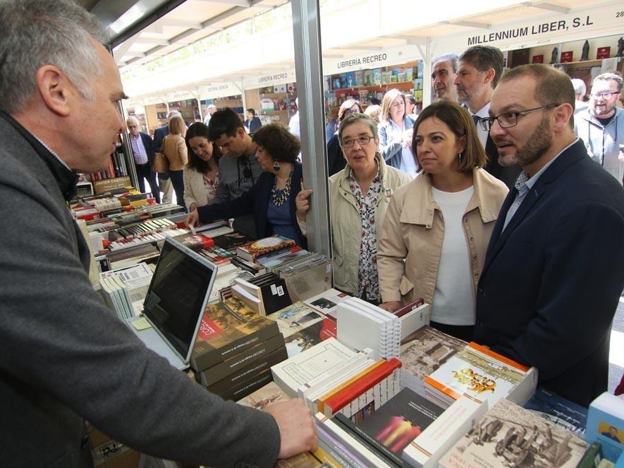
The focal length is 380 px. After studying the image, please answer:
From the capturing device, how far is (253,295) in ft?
5.62

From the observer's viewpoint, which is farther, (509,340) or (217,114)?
(217,114)

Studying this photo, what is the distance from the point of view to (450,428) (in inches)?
35.2

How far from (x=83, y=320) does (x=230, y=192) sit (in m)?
2.61

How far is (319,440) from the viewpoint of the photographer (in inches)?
38.1

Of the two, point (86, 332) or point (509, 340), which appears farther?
point (509, 340)

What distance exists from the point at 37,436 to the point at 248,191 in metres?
2.35

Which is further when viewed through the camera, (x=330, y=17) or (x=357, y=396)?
(x=330, y=17)

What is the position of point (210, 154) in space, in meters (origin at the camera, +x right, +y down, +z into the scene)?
(-1.02, -0.80, 3.79)

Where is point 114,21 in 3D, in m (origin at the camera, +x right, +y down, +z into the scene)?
(-1.75, -1.88, 3.31)

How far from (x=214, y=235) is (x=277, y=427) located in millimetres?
2107

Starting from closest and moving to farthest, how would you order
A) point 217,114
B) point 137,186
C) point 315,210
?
point 315,210 → point 217,114 → point 137,186

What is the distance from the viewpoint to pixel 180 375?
2.53ft

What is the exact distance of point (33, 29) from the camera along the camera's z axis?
2.39ft

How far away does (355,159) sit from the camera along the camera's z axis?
2275 millimetres

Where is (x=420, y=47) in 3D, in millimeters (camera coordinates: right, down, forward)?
(1592, -2757, 5645)

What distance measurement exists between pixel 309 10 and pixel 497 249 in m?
1.42

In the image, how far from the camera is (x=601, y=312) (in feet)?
3.96

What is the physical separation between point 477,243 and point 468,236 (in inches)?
2.0

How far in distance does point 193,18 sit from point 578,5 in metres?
4.35

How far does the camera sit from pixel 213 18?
425 centimetres

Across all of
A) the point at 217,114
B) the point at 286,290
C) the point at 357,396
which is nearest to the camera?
the point at 357,396

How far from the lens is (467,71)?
2.80 metres
